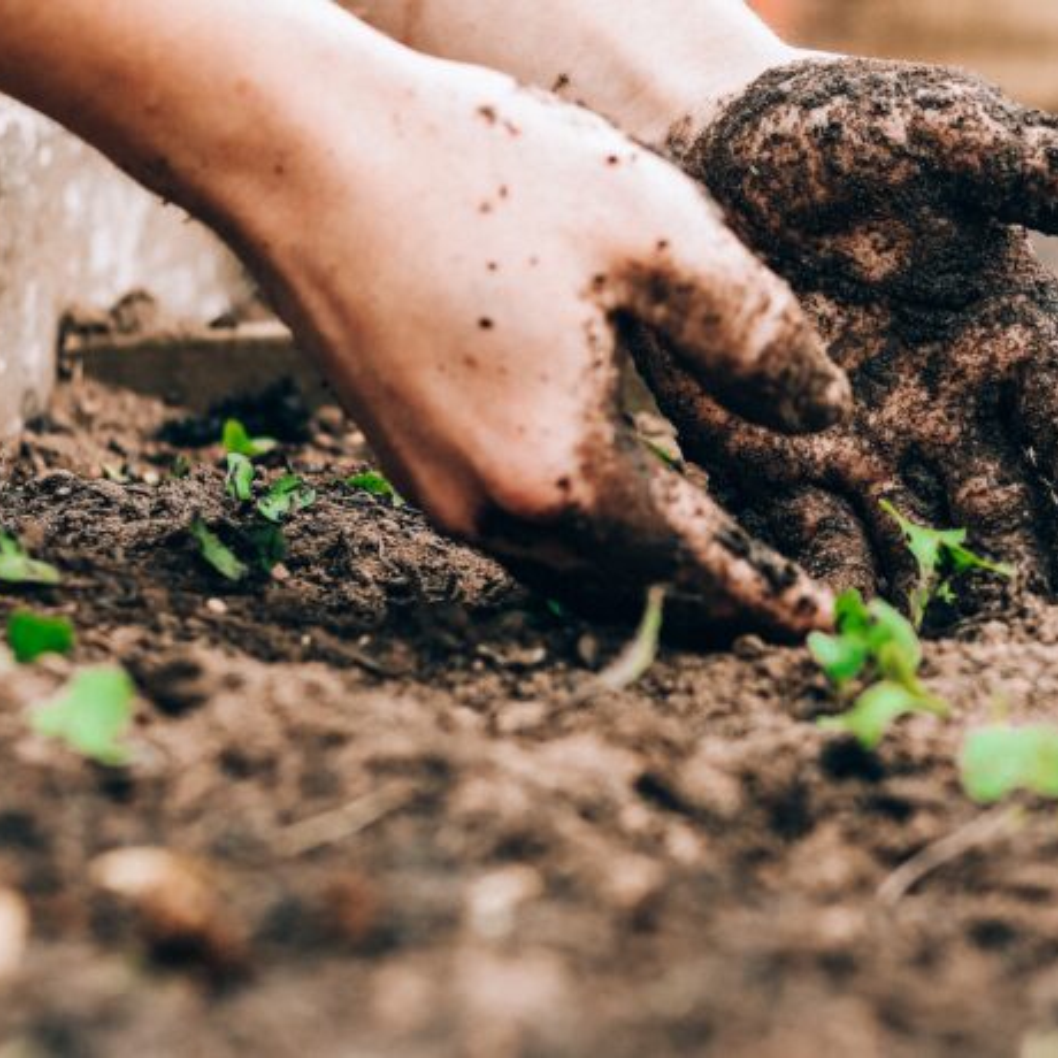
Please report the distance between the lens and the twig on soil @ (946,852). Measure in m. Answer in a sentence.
It's 0.675 meters away.
